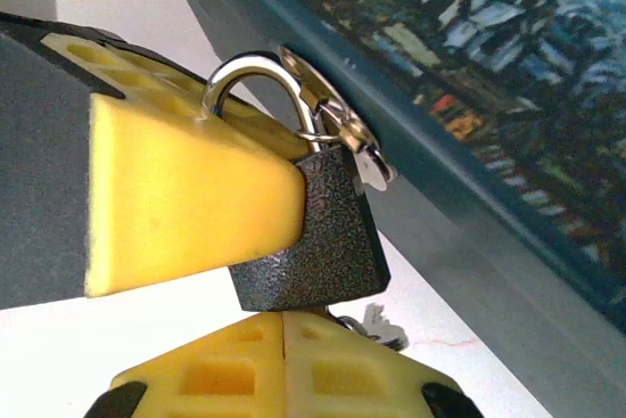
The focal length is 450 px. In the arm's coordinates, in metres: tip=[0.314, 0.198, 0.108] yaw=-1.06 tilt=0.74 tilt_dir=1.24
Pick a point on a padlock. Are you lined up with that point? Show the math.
Padlock: at (320, 242)
Spot straight below the gripper: (409, 272)
Error right in the image ≈ 0.013 m (measured in the arm's xy plane; from this camera angle, the point appears left of the landing spot)
Error up in the image ≈ 0.020 m
Image right, in the arm's axes = (cos(yaw), sin(yaw)) = (cos(-1.06), sin(-1.06)) = (0.489, -0.872)
Image up, in the arm's axes = (-sin(yaw), cos(yaw)) = (0.872, 0.489)
Move = error right · image right + error up · image up = 0.013 · (0.489, -0.872) + 0.020 · (0.872, 0.489) = (0.024, -0.002) m
Goal = tip + move = (0.314, 0.198) + (0.024, -0.002) = (0.338, 0.196) m
Distance to move = √(0.024² + (-0.002)²) = 0.024 m
Lined up (within 0.02 m)? 0.024 ≥ 0.02, so no
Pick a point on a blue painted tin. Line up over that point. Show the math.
Blue painted tin: at (462, 14)
Spot straight below the gripper: (409, 272)
Error right in the image ≈ 0.039 m
Error up in the image ≈ 0.056 m
Image right, in the arm's axes = (cos(yaw), sin(yaw)) = (cos(-1.06), sin(-1.06)) = (0.489, -0.872)
Image up, in the arm's axes = (-sin(yaw), cos(yaw)) = (0.872, 0.489)
Move = error right · image right + error up · image up = 0.039 · (0.489, -0.872) + 0.056 · (0.872, 0.489) = (0.068, -0.007) m
Goal = tip + move = (0.314, 0.198) + (0.068, -0.007) = (0.382, 0.191) m
Distance to move = √(0.068² + (-0.007)²) = 0.068 m
Lined up already (within 0.02 m)? 0.068 ≥ 0.02, so no
